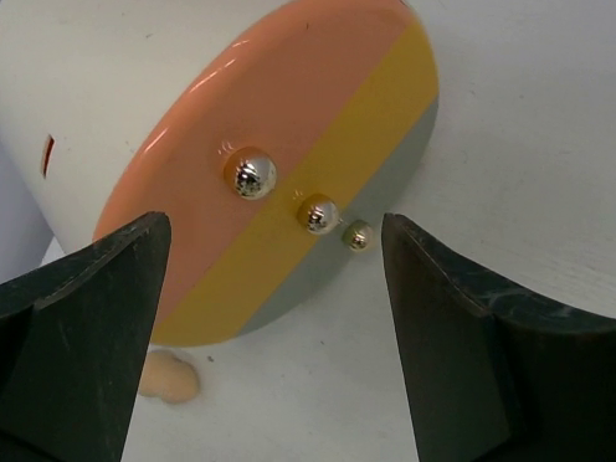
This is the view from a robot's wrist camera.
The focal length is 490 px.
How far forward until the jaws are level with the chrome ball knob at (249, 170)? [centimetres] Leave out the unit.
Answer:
5.1
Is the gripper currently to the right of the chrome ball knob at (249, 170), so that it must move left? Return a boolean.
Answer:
true
